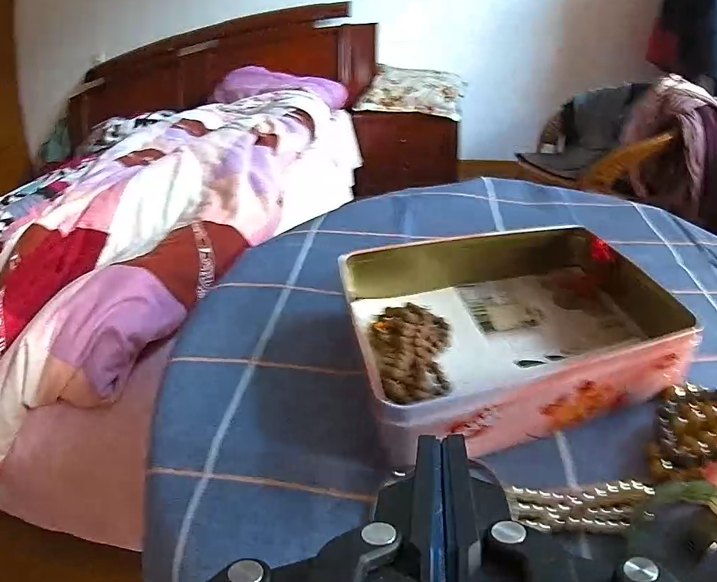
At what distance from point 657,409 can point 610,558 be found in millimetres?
106

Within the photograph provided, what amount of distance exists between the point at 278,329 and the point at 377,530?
0.232 meters

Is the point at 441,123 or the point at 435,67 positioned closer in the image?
the point at 441,123

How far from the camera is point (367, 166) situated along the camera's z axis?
6.962 ft

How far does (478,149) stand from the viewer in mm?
2367

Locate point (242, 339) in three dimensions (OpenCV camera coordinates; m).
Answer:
(-0.081, 0.032, 0.288)

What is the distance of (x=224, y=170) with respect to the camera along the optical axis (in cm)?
80.5

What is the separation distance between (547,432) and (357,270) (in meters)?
0.168

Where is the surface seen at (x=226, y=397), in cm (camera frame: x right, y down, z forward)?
(-8.0, 6.0, 24.0)

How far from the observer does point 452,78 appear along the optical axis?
79.99 inches

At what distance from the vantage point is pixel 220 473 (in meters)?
0.192

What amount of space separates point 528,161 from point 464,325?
3.722ft

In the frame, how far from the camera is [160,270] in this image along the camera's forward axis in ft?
1.739

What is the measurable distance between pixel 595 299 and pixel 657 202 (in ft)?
3.418

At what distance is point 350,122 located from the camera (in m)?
2.015

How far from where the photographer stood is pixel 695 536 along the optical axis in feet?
0.400

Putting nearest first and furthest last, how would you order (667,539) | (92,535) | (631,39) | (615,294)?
(667,539) < (615,294) < (92,535) < (631,39)

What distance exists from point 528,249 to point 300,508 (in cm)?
25.1

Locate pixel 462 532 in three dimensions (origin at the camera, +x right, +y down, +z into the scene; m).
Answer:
(0.019, 0.046, 0.071)

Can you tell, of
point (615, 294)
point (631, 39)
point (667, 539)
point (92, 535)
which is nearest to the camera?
point (667, 539)

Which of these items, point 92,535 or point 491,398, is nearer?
point 491,398

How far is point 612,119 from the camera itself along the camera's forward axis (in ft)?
3.949

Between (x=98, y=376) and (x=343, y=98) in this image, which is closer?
(x=98, y=376)
